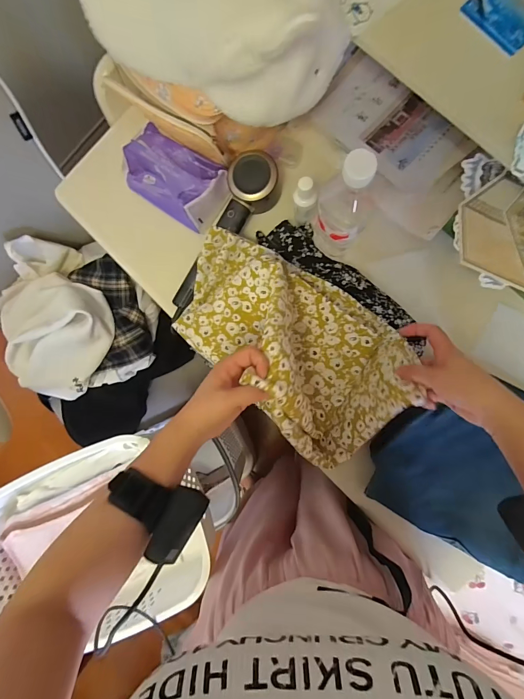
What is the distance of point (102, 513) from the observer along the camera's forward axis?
0.325 m

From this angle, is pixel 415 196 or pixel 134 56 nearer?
pixel 134 56

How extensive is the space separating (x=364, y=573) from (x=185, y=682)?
26.1 cm

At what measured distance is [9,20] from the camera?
2.577 ft

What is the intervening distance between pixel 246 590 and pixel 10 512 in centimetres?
56.8

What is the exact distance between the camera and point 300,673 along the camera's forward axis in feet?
0.639

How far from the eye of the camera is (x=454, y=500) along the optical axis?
47.4cm

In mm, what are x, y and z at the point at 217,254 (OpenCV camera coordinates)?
(-67, -144, 523)

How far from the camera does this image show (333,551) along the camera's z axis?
1.390 ft

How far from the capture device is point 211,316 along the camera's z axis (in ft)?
1.652

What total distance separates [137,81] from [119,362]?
1.822ft

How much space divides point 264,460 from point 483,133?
1.098 meters

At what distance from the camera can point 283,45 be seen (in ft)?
1.061

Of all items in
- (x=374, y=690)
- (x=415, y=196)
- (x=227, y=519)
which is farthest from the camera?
(x=227, y=519)

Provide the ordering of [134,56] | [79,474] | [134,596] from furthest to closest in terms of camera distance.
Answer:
[79,474] → [134,596] → [134,56]

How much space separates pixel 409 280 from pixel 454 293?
6.7cm

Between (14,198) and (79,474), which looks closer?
(79,474)

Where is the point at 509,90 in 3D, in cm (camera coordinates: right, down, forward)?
(28.3, -29.7, 39.3)

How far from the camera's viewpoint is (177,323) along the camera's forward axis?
52.1 cm

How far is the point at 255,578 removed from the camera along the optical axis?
40.7 cm

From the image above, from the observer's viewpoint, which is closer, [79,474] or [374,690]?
[374,690]

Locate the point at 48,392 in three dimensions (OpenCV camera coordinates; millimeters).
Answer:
(-525, 106, 845)

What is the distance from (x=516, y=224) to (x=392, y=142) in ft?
0.669
